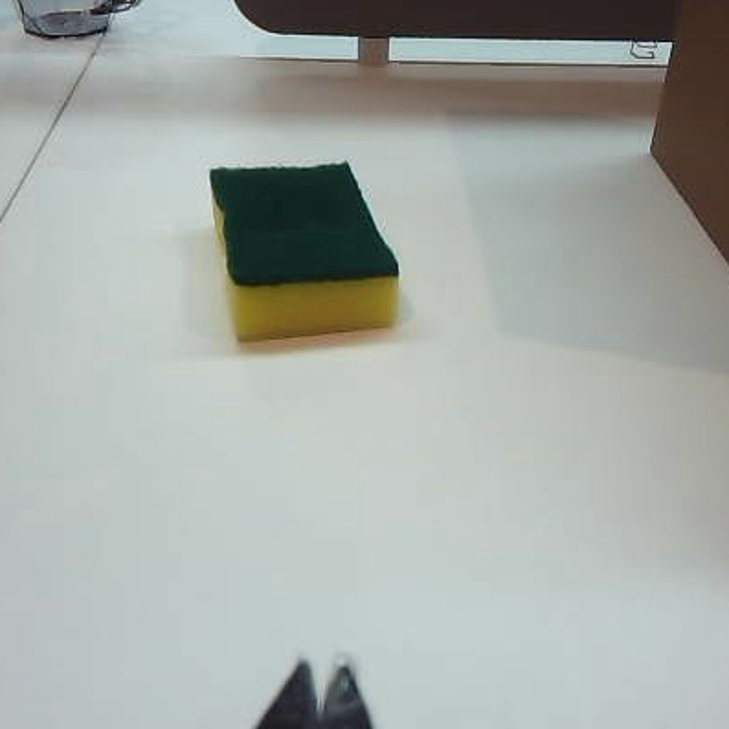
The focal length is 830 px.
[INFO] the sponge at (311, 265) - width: 6.7 cm.
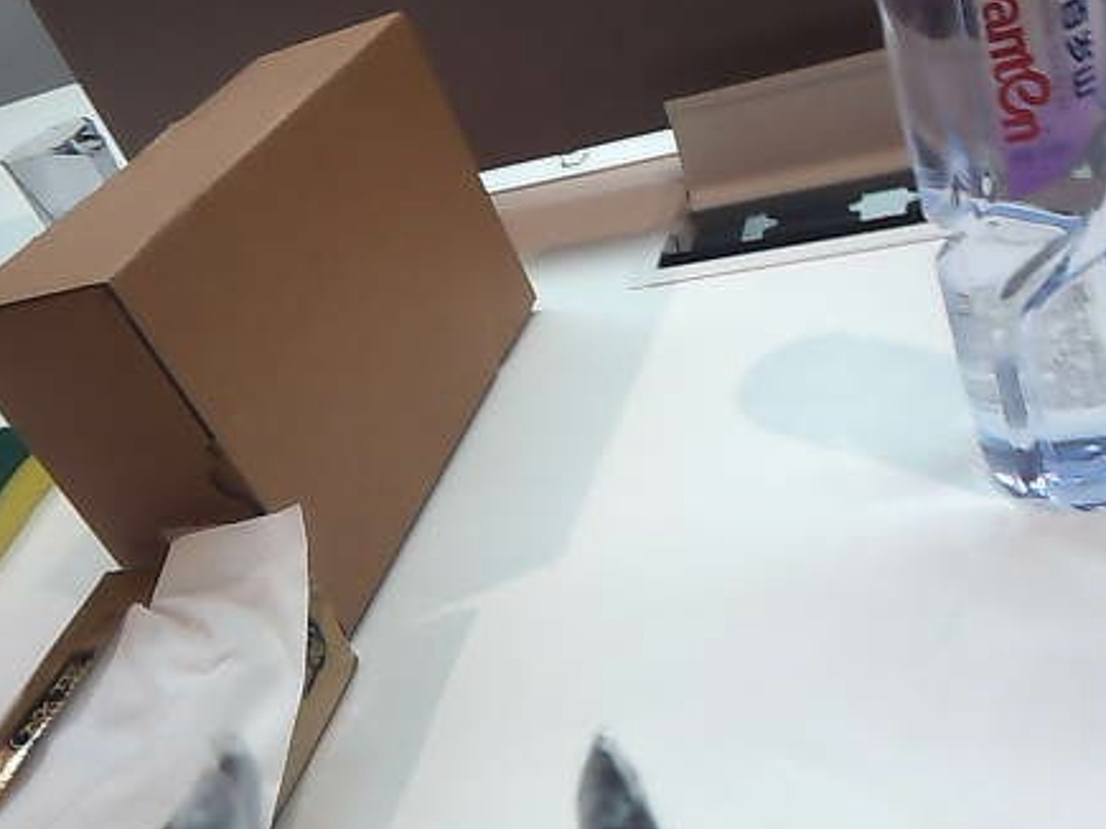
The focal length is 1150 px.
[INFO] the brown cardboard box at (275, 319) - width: 24.1 cm.
